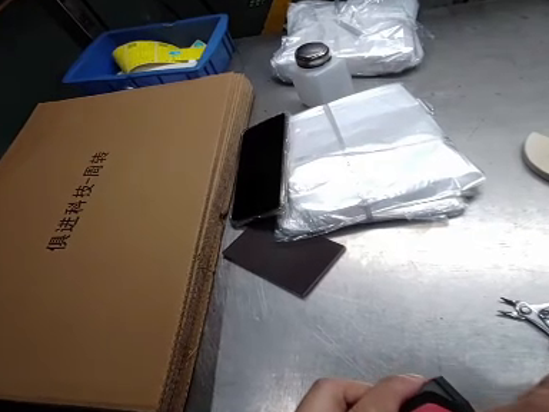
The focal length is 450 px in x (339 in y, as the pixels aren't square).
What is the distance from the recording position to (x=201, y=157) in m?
0.50

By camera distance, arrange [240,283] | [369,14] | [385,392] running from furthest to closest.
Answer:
[369,14] > [240,283] > [385,392]

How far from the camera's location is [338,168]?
1.494 ft

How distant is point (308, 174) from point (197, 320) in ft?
0.69

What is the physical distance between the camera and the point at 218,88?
0.55m

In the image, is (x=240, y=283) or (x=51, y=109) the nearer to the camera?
(x=240, y=283)

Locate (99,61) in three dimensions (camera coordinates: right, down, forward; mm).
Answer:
(-294, -321, 707)

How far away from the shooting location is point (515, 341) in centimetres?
36.1

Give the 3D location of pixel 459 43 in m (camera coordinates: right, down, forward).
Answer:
(0.242, -0.281, 0.577)

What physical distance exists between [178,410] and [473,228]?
1.046 feet

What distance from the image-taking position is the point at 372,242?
43.3 centimetres

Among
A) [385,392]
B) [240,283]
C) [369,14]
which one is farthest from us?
[369,14]

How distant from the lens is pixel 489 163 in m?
0.46

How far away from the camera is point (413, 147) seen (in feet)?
1.47

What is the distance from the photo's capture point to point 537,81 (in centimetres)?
50.4

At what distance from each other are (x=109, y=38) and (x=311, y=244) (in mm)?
608

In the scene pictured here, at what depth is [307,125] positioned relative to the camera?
50.4cm

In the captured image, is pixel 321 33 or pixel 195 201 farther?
pixel 321 33

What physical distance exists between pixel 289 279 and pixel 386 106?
0.867 ft

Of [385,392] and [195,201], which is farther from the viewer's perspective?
[195,201]

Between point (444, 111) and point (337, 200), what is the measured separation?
202 millimetres

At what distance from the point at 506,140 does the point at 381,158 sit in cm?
13.4

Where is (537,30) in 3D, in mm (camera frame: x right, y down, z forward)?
(327, -289, 552)
